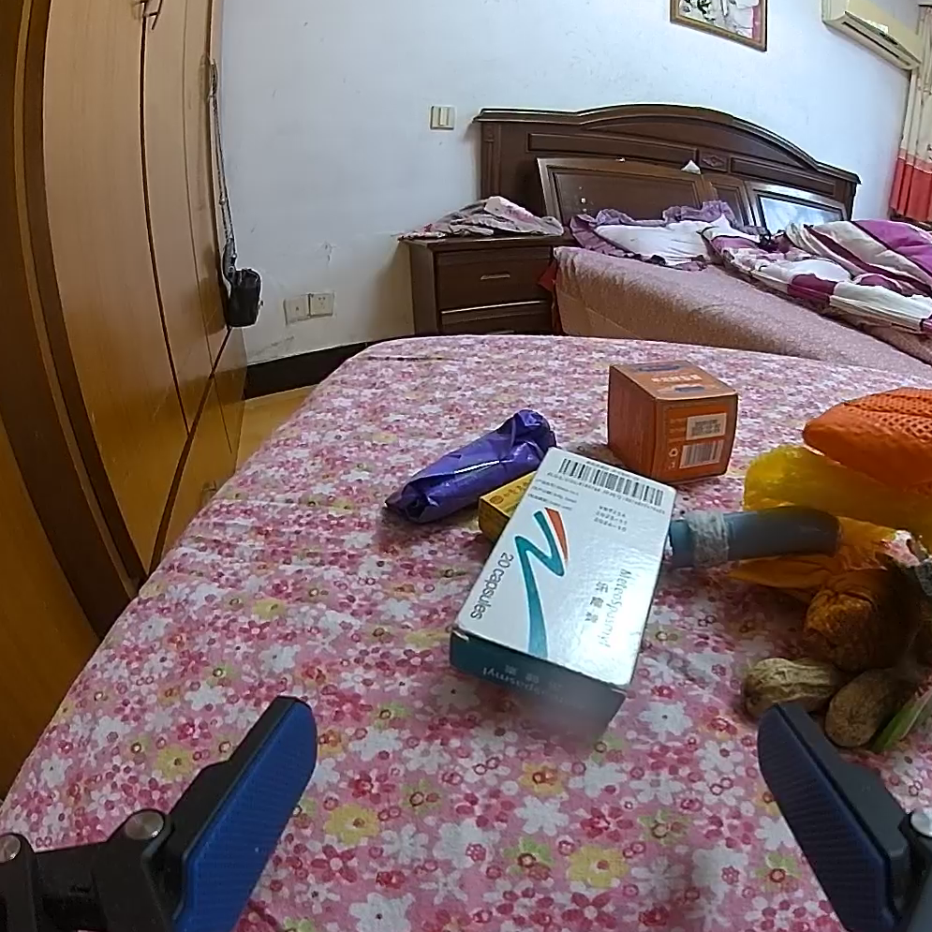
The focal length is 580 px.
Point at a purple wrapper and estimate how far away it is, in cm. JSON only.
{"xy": [512, 450], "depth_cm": 24.2}
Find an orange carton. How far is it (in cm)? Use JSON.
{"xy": [674, 412], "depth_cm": 24.0}
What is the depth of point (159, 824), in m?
0.064
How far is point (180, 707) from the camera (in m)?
0.149
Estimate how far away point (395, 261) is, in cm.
185.9
